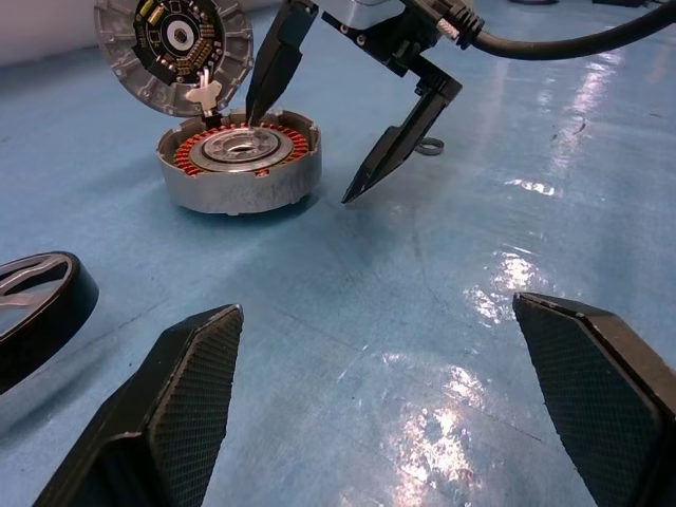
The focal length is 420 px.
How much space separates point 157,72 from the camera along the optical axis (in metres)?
0.239

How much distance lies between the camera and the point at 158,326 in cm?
17.8

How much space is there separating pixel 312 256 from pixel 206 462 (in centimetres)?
14.0

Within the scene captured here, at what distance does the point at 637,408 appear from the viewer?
0.208ft

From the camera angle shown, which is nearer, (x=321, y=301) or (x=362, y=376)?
(x=362, y=376)

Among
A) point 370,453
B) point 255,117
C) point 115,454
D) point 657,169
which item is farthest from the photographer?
point 657,169

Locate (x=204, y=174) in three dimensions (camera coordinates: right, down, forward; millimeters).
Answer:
(-70, -45, 212)

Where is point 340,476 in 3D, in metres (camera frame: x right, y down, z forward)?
(0.000, 0.069, 0.133)

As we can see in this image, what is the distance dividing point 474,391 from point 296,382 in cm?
6.7

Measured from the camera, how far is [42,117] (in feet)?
1.151

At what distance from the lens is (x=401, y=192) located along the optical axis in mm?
258

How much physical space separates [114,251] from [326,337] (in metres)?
0.126

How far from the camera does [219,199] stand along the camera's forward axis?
219 millimetres

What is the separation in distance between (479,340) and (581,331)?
0.099m

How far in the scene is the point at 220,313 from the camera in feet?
0.308

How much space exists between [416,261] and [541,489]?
4.36 inches

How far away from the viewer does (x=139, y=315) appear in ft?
0.600

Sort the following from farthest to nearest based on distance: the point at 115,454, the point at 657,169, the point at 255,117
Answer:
1. the point at 657,169
2. the point at 255,117
3. the point at 115,454

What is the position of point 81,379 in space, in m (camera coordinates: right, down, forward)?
(-0.100, 0.046, 0.159)

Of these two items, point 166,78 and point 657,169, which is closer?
point 166,78

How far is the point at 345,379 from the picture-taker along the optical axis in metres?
0.159

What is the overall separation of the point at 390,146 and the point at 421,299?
3.14 inches
